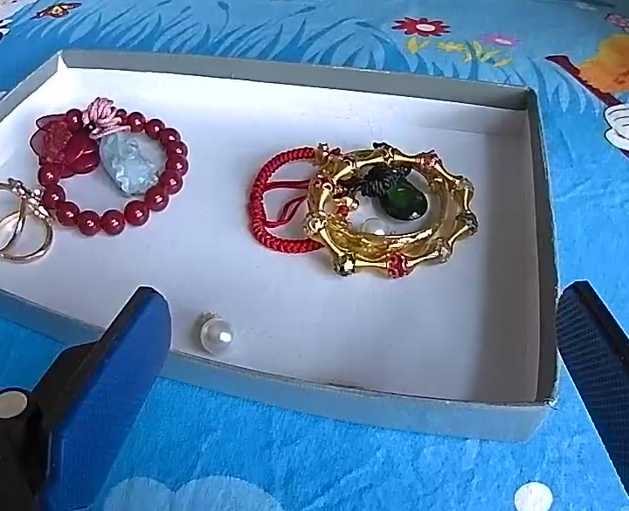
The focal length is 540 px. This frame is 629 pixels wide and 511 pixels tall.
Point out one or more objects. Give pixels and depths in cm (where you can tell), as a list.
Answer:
- red cord (279, 207)
- tray (362, 401): 15.7 cm
- loose pearl (215, 330): 20.0 cm
- gold bangle (392, 217)

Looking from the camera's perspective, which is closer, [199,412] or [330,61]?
[199,412]

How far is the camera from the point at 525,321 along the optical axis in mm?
193

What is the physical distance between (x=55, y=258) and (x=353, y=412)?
0.152 meters

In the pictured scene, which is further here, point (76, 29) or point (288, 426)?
point (76, 29)

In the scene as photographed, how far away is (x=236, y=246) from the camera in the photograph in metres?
0.231

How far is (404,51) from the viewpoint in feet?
1.113

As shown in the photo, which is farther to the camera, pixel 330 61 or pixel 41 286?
pixel 330 61

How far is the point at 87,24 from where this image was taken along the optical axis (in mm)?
400

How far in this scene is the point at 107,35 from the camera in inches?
15.12

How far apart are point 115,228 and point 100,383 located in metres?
0.166

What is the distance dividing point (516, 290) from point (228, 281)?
11.6cm

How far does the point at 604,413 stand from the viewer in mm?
79

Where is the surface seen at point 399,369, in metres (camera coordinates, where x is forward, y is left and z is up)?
(0.189, -0.029, -0.041)

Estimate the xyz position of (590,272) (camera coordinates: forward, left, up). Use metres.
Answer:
(0.211, -0.117, -0.011)

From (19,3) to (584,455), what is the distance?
1.868 ft

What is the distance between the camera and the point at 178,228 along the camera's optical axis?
23.9 centimetres

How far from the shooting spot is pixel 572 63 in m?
0.324
